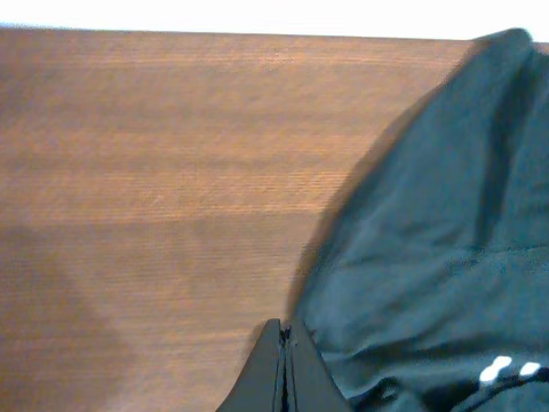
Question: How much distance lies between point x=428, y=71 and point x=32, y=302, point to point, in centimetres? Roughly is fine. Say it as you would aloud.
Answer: thirty-five centimetres

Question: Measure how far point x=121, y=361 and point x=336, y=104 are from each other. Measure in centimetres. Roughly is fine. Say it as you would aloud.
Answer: twenty-four centimetres

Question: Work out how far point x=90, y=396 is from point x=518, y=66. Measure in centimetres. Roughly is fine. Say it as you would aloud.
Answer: forty-two centimetres

